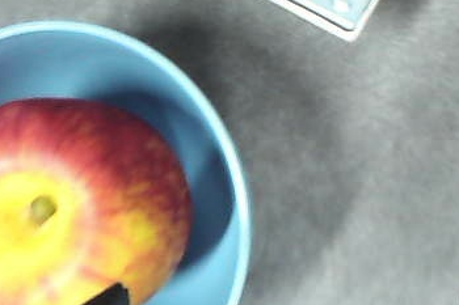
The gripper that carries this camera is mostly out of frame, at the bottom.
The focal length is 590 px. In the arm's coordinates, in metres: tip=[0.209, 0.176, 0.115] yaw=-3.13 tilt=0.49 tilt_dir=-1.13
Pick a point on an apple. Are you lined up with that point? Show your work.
Apple: at (58, 199)
Spot straight below the gripper: (349, 259)
Offset right in the picture ≈ -0.074 m
Offset up in the picture ≈ 0.020 m
Picture right, in the arm's axes = (cos(yaw), sin(yaw)) = (cos(-3.13), sin(-3.13)) = (-1.000, -0.012)
Picture up, in the arm's axes = (-sin(yaw), cos(yaw)) = (0.012, -1.000)
Move = offset right · picture right + offset up · picture up = -0.074 · (-1.000, -0.012) + 0.020 · (0.012, -1.000) = (0.074, -0.019) m
Goal = tip + move = (0.209, 0.176) + (0.074, -0.019) = (0.283, 0.157) m
Length of the move = √(0.074² + (-0.019)²) = 0.076 m
Lined up (within 0.02 m)? 0.076 ≥ 0.02, so no
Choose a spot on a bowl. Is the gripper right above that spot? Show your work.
Bowl: at (50, 59)
Spot straight below the gripper: (349, 259)
Offset right in the picture ≈ -0.090 m
Offset up in the picture ≈ 0.064 m
Picture right, in the arm's axes = (cos(yaw), sin(yaw)) = (cos(-3.13), sin(-3.13)) = (-1.000, -0.012)
Picture up, in the arm's axes = (-sin(yaw), cos(yaw)) = (0.012, -1.000)
Move = offset right · picture right + offset up · picture up = -0.090 · (-1.000, -0.012) + 0.064 · (0.012, -1.000) = (0.091, -0.063) m
Goal = tip + move = (0.209, 0.176) + (0.091, -0.063) = (0.300, 0.113) m
Length of the move = √(0.091² + (-0.063)²) = 0.111 m
Lined up (within 0.02 m)? 0.111 ≥ 0.02, so no
